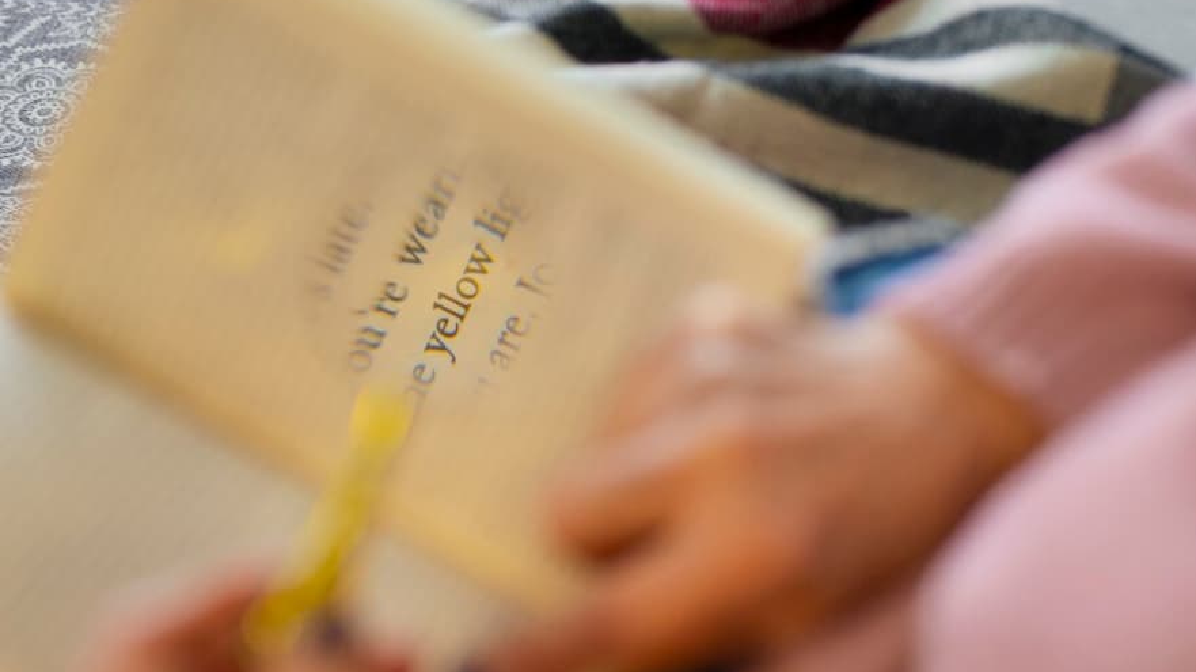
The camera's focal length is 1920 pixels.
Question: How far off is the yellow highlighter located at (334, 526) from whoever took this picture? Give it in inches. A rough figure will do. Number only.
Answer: 19

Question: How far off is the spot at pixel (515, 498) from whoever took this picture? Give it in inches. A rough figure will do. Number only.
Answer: 22

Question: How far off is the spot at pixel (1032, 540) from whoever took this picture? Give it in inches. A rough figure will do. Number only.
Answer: 20

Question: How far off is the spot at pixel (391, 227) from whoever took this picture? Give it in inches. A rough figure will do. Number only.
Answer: 23

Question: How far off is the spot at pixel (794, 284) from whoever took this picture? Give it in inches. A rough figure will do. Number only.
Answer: 22

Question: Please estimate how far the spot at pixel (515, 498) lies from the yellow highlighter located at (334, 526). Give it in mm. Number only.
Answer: 73

